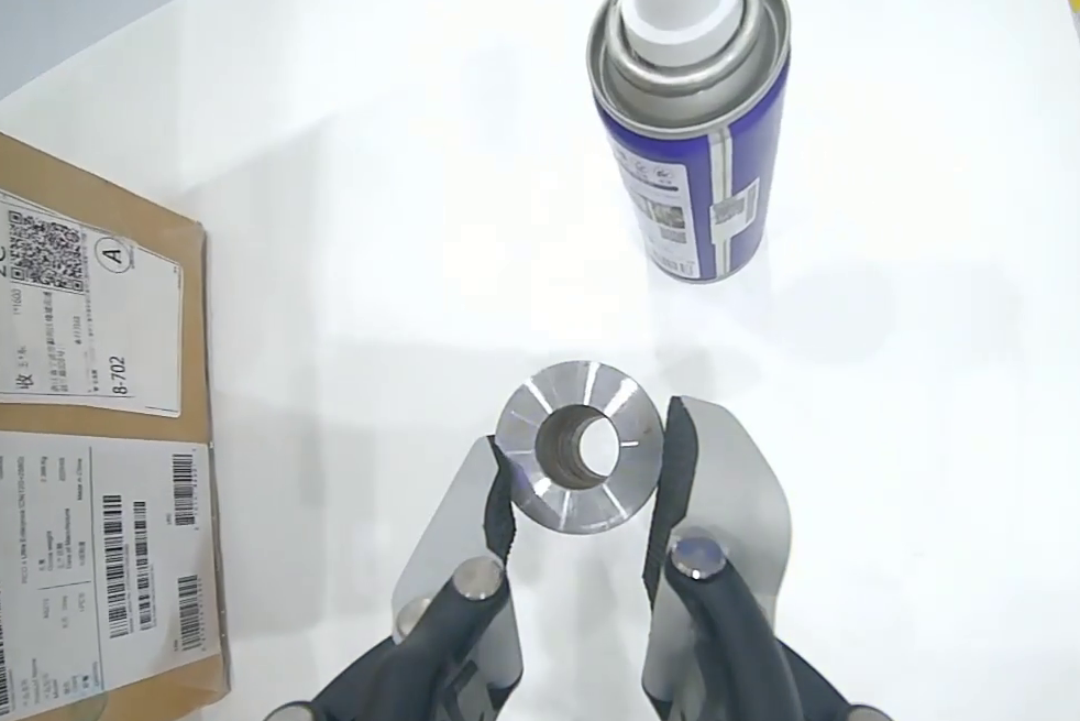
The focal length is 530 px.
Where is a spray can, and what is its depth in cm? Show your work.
Location: (696, 168)
Edge pixels: (589, 82), (782, 109)
Span in the image = √((782 - 589)² + (109 - 82)²) = 195 px
True span ≈ 4.3 cm
Depth = focal length × true span / span in the image = 530 × 4.3 / 195 = 11.7 cm
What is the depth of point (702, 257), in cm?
17.6
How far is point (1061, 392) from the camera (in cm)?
17.0
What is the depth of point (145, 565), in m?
0.221
